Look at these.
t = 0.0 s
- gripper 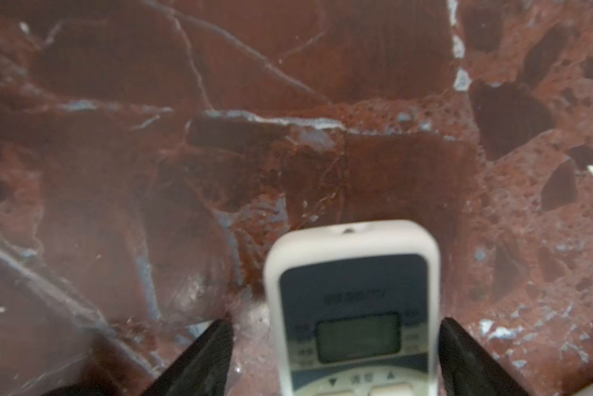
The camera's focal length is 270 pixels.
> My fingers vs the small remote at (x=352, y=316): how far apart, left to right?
right by 6 mm
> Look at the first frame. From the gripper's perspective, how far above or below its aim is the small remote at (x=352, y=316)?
up by 17 mm
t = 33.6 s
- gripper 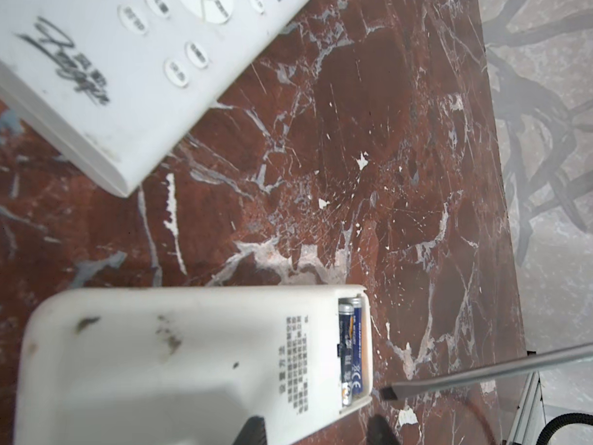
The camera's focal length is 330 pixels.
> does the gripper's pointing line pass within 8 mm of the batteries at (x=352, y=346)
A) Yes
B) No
B
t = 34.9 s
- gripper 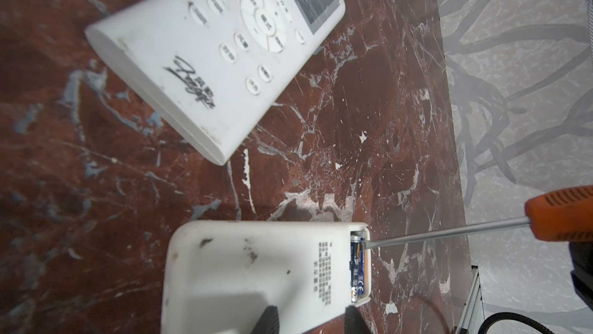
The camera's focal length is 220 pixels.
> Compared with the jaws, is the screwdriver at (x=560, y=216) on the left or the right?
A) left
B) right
B
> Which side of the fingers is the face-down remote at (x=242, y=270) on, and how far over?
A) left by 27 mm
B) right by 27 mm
A
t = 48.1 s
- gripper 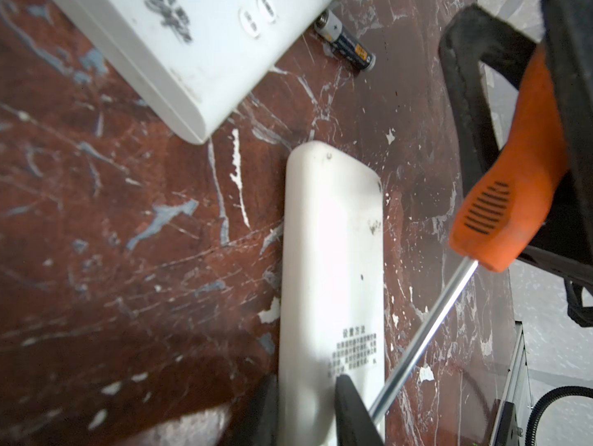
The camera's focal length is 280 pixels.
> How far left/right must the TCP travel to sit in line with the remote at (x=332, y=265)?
right by 11 mm
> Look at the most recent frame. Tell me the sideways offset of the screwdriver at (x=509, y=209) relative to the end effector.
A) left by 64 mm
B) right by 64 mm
B
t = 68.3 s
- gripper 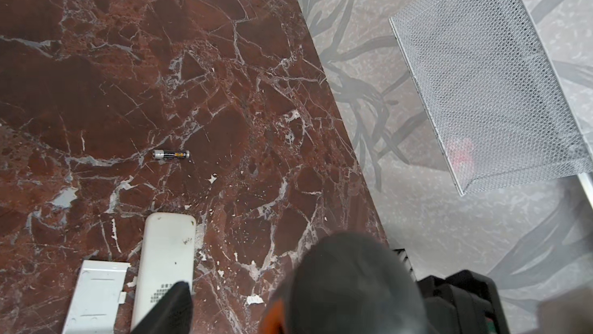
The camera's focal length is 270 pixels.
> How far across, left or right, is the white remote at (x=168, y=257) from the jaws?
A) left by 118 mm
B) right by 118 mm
A
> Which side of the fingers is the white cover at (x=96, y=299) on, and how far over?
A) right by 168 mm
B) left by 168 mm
B
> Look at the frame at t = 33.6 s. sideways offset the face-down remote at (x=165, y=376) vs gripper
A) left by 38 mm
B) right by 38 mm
A
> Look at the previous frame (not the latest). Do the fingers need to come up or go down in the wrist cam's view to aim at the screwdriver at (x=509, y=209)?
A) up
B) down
A
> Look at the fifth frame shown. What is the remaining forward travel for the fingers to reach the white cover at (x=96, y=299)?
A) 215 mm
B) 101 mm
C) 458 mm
B
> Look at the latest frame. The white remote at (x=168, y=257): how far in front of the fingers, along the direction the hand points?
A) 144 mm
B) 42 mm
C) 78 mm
A
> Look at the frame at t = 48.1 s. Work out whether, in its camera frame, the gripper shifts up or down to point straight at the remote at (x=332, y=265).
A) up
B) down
A
